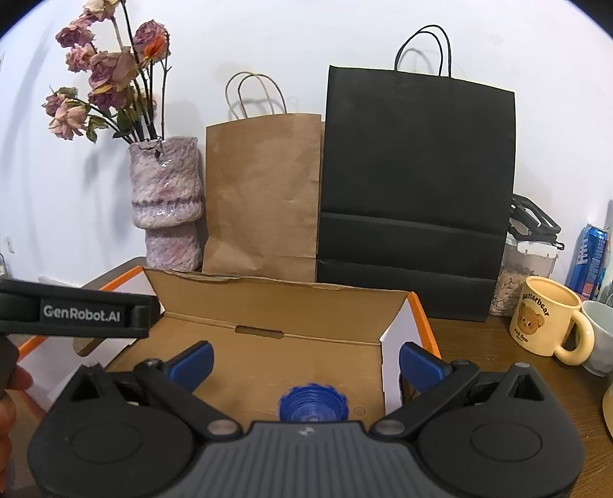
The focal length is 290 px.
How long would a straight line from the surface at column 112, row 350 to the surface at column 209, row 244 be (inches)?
10.7
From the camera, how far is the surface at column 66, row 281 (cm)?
73.8
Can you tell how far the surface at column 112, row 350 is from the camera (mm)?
248
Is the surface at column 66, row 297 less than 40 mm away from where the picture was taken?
nope
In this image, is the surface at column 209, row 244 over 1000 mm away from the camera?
nope
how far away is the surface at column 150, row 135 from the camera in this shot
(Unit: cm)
37.1
